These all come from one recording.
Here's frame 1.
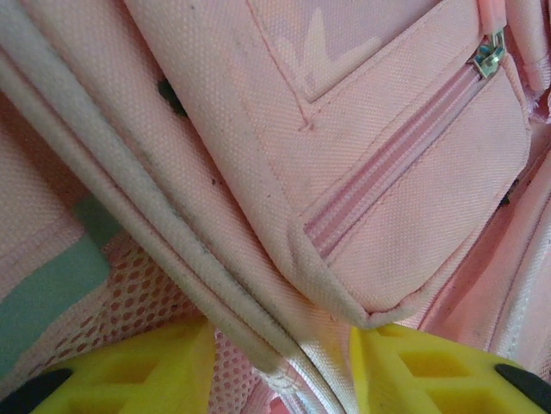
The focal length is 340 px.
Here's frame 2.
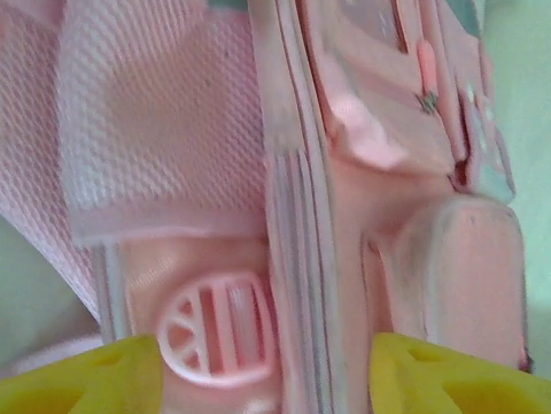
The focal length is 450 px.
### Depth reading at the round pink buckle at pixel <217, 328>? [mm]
Close to 134 millimetres.

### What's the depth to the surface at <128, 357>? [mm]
Looks like 79 millimetres.

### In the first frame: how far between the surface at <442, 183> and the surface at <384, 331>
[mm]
approx 47 millimetres

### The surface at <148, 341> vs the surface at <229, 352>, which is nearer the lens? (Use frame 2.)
The surface at <148, 341> is closest.

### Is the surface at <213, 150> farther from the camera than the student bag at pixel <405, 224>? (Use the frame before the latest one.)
Nope.

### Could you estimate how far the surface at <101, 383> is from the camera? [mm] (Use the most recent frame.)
Depth: 70 millimetres.

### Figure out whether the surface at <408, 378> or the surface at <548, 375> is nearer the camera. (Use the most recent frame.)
The surface at <408, 378> sits closer.

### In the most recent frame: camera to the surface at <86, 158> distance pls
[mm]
117 millimetres from the camera.

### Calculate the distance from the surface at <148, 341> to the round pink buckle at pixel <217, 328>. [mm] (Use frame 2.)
About 48 millimetres.

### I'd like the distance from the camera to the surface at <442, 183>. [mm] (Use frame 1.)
It's roughly 98 millimetres from the lens.

